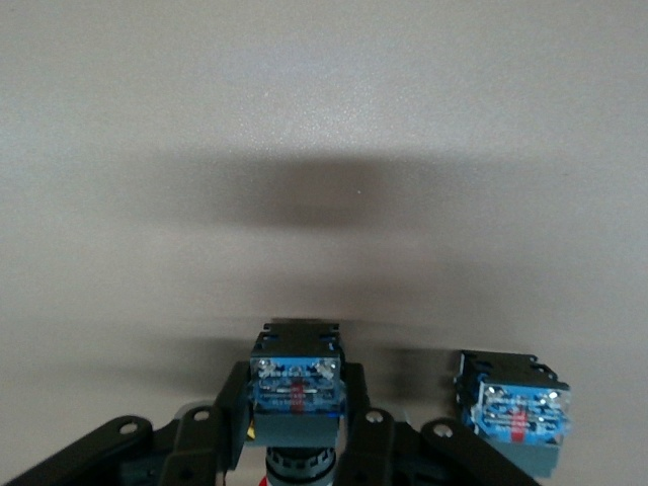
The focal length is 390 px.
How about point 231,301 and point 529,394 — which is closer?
point 529,394

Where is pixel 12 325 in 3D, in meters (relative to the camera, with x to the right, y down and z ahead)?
(-0.147, 0.038, 0.182)

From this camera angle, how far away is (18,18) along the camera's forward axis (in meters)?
0.155

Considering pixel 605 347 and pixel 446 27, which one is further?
pixel 605 347

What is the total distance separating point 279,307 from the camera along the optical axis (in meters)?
0.173

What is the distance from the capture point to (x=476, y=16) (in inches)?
5.77

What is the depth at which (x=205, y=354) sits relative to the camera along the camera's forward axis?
0.180m

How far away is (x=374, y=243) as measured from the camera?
16.6cm

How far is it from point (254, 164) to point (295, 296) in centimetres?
5.9

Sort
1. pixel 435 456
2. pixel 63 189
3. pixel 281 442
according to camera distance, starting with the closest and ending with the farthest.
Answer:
pixel 435 456
pixel 281 442
pixel 63 189

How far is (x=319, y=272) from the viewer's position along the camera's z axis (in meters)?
0.169

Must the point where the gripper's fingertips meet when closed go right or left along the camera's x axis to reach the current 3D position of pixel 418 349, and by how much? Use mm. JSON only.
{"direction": "right", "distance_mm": 52}

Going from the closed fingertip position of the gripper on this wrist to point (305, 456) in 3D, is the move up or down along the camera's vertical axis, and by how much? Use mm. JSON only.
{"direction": "down", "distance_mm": 23}

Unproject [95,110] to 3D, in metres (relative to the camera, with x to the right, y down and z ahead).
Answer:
(-0.096, -0.055, 0.161)

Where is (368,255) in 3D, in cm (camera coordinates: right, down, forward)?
(1.8, 0.5, 16.7)

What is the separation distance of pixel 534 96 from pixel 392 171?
0.201 ft

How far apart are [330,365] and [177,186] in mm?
97

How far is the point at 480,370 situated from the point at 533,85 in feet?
0.373

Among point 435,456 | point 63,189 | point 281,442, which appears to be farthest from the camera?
point 63,189

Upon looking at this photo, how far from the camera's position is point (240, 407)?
0.441ft

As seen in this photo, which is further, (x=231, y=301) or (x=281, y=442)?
(x=231, y=301)

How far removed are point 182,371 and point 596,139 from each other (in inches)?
7.98

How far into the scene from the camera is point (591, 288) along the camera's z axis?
16.5cm

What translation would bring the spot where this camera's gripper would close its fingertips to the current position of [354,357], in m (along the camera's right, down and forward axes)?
(0.024, -0.009, 0.012)

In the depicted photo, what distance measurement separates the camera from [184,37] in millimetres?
153

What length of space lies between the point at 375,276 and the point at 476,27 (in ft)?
0.344

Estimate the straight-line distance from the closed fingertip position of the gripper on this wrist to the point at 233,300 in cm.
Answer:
4.8
